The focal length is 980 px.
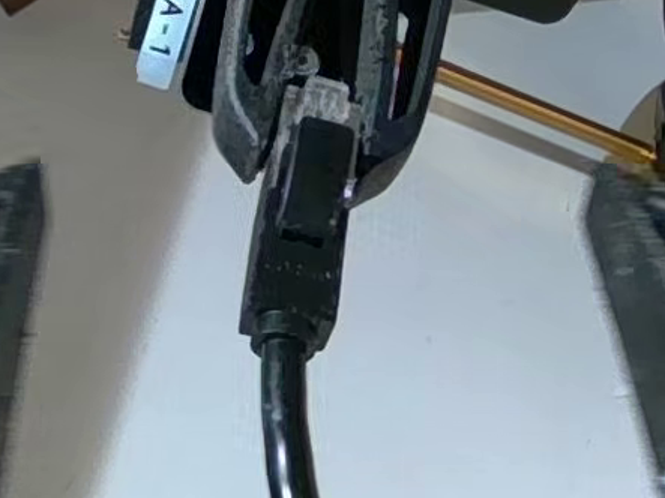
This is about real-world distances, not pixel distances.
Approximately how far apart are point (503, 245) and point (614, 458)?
140 millimetres

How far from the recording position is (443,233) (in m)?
0.600

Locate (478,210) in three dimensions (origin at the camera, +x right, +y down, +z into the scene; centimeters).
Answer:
(8.8, -2.4, 62.3)

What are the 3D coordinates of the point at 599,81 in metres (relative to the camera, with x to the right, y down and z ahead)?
(0.188, -0.121, 0.721)

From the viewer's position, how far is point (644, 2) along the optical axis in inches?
31.16

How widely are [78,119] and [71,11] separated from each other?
0.239ft

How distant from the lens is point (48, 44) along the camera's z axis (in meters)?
0.519

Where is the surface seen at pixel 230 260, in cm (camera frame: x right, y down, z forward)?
(-5.6, 0.6, 50.6)

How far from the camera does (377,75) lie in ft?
0.484

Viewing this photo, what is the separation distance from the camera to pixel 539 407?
0.568 meters

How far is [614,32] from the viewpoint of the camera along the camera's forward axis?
758mm

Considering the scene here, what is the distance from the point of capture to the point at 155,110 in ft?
1.741

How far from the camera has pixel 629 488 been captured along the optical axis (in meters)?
0.567

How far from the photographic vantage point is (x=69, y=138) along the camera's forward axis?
19.58 inches

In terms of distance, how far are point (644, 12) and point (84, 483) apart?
583mm
